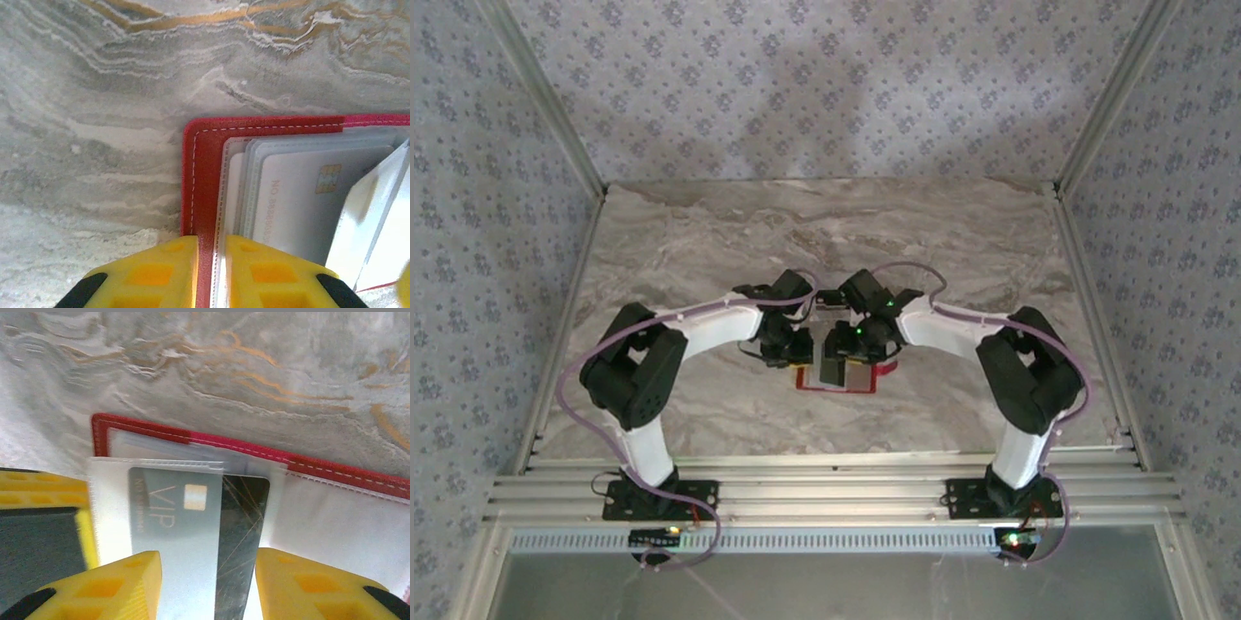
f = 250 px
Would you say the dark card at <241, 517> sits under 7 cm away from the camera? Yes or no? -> no
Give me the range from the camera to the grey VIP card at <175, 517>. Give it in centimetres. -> 10.7
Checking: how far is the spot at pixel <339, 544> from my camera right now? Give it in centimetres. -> 9.7
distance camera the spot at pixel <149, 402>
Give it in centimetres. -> 11.6
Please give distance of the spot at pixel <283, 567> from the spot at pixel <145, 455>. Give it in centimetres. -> 8.3
